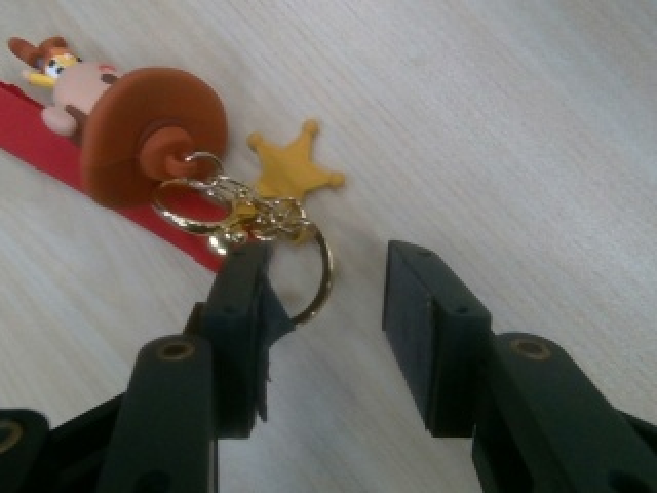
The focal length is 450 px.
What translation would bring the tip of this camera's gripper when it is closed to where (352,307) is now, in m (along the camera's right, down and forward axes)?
(0.008, 0.008, 0.010)

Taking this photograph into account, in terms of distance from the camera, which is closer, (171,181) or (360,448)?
(171,181)

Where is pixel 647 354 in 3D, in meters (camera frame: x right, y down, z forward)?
(0.077, 0.026, 0.115)

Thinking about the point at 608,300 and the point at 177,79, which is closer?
the point at 177,79

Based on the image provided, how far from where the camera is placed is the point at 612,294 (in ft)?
0.380

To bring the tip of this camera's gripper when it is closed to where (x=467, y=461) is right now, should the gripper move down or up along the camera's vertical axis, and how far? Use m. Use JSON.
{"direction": "down", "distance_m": 0.048}

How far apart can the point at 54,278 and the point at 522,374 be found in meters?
0.134

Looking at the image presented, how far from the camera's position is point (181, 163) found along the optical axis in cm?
9.7

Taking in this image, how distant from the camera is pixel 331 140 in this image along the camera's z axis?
4.79 inches

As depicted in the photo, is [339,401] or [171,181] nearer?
[171,181]

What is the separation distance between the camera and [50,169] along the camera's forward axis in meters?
0.119

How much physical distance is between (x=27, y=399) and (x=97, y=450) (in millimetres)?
102

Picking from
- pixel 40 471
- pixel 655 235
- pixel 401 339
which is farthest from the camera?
pixel 655 235

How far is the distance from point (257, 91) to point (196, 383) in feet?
0.292

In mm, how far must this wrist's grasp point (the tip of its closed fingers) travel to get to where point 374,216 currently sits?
23

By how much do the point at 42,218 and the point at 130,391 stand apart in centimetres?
10.4

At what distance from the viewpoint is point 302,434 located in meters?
0.126

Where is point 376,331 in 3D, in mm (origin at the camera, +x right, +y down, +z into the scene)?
(13, 23, 123)

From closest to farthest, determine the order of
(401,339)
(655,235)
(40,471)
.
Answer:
(40,471) < (401,339) < (655,235)

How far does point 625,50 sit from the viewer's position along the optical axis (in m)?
0.113

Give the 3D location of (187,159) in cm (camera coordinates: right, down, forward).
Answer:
(-3.2, -2.0, 9.9)

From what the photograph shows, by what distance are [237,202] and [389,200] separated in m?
0.040

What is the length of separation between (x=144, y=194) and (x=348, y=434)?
84mm

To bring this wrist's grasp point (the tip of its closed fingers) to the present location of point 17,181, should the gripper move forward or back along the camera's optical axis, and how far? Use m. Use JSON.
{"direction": "forward", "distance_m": 0.021}

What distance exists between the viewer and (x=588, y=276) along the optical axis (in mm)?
116

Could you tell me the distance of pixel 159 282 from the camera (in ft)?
0.425

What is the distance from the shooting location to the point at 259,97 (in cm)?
12.4
